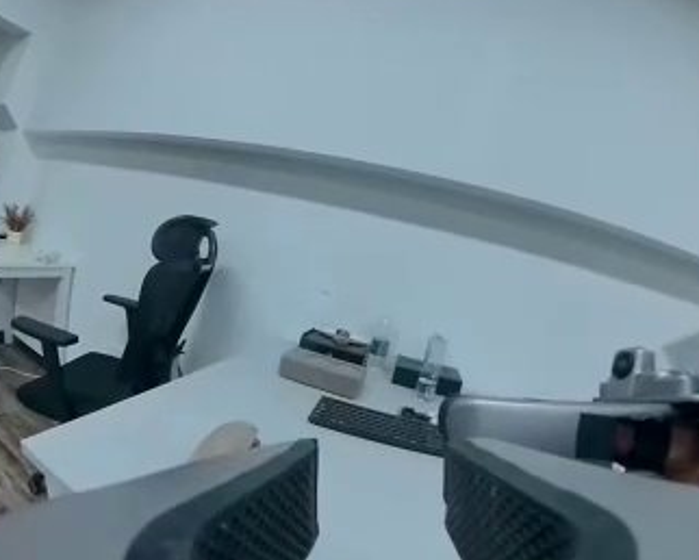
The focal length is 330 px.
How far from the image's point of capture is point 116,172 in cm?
158.4

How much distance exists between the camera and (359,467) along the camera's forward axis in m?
0.581

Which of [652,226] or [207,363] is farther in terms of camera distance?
[207,363]

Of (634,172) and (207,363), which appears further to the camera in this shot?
(207,363)

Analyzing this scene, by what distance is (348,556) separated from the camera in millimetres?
363

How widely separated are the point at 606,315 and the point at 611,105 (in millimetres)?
805

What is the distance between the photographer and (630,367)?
14.4 centimetres

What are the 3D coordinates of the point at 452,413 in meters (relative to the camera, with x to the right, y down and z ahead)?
(0.044, 0.058, 0.131)

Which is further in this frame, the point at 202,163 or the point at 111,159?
the point at 111,159

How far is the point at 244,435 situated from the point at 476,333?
0.920 metres

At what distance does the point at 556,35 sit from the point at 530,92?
307mm

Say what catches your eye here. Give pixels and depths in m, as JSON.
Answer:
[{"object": "case", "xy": [222, 439], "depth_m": 0.485}]

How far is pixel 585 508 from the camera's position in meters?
0.051

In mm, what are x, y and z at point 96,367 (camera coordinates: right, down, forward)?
(-1056, 357, 1180)

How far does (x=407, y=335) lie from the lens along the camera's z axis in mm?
1223

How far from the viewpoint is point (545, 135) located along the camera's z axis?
96.4 cm

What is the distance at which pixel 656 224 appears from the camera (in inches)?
34.13

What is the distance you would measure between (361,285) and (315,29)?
1.074 meters
